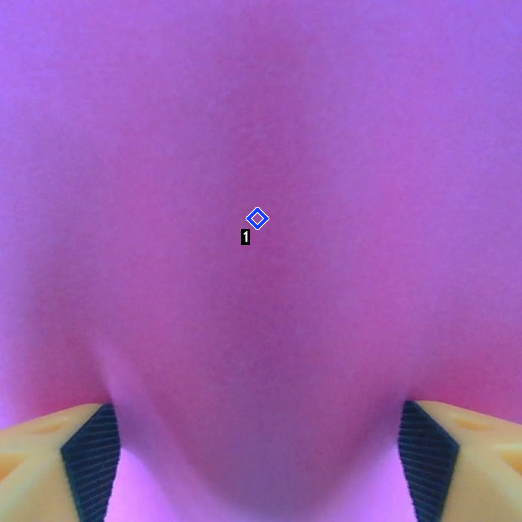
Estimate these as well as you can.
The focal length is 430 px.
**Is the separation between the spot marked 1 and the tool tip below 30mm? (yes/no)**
no

